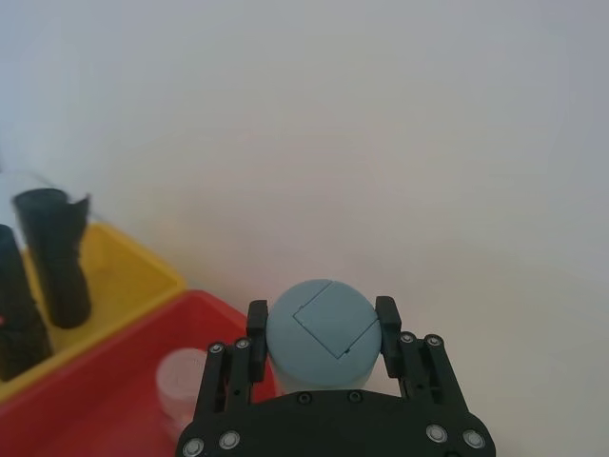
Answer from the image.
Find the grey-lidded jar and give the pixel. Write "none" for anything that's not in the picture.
321,328
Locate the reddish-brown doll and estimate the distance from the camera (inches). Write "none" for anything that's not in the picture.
none
